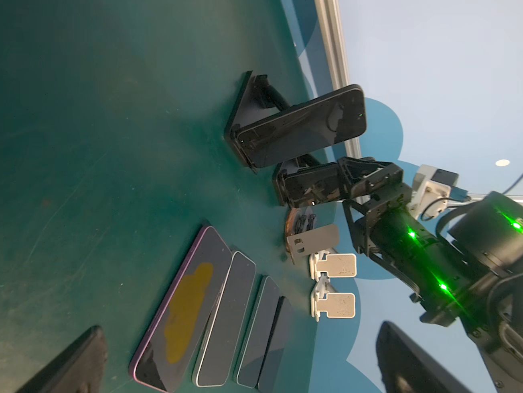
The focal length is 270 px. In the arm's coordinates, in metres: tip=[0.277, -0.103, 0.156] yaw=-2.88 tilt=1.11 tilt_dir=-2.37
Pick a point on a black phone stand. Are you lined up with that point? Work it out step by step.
Black phone stand: pixel (248, 111)
Going straight down, the gripper lands at: (43, 257)
Offset right in the picture: about 0.231 m
Offset up in the picture: about 0.118 m
Picture right, in the arm's axes = (cos(yaw), sin(yaw)) = (cos(-2.88), sin(-2.88)) = (-0.966, -0.259)
Picture up, in the arm's axes = (-sin(yaw), cos(yaw)) = (0.259, -0.966)
Move = offset right * picture right + offset up * picture up = 0.231 * (-0.966, -0.259) + 0.118 * (0.259, -0.966) = (-0.193, -0.174) m
New position = tip + move = (0.277, -0.103) + (-0.193, -0.174) = (0.084, -0.277) m
Length of the move = sqrt((-0.193)^2 + (-0.174)^2) = 0.260 m
Lined up (within 0.02 m)? 0.260 >= 0.02, so no
